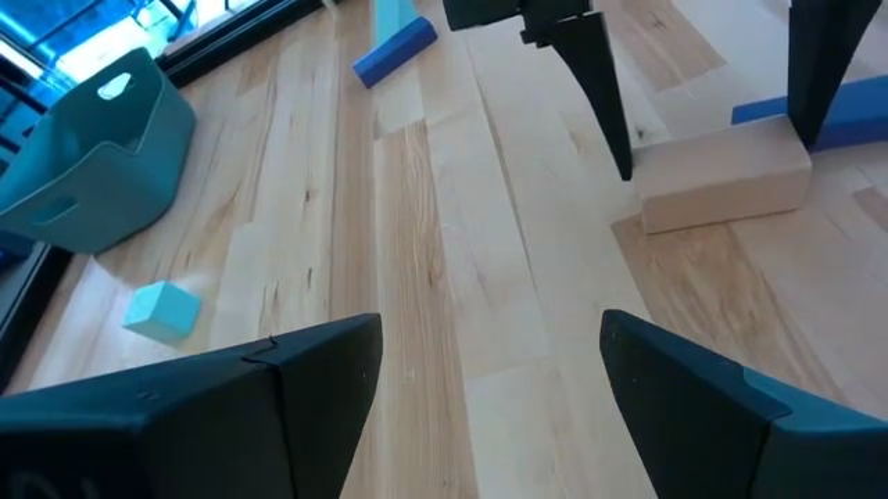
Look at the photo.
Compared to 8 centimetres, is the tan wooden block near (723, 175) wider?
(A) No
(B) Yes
A
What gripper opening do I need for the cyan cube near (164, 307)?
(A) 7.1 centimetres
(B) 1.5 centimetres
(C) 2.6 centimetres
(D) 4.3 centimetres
D
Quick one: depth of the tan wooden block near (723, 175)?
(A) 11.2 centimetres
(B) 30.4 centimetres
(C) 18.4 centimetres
C
